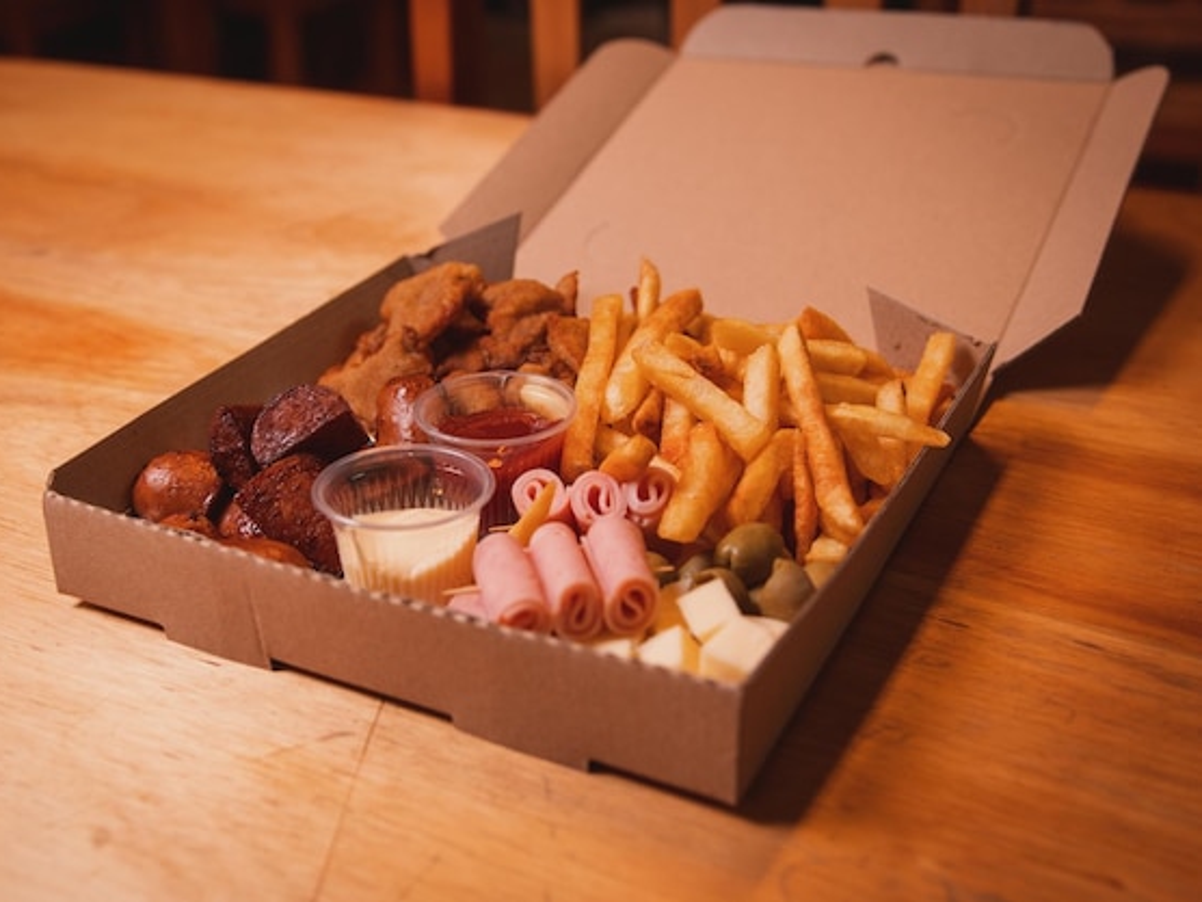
### Distance from camera: which is greater, the fried chicken piece near (405,334) or the cheese cube near (738,647)?
My answer is the fried chicken piece.

### how far apart the french fry near (818,440) and the cheese cube near (738,647)
Report lengths in meters.
Around 0.115m, point to point.

### What's the camera's distance to the plastic sauce cup near (405,518) (meters)?
That's 0.771m.

### Report the point-to-point distance between the rolled ham slice near (567,582) and the fried chicken piece near (405,334). Report lengths in meters.
I'd say 0.232m.

### Looking at this photo, what's the depth of the rolled ham slice near (567,582) (meters)?
It's roughly 0.713m from the lens.

### I need the actual distance from the plastic sauce cup near (405,518) to the pile of french fries near (751,416), not the on-screen one. Report lengths in meters.
Roughly 0.128m.

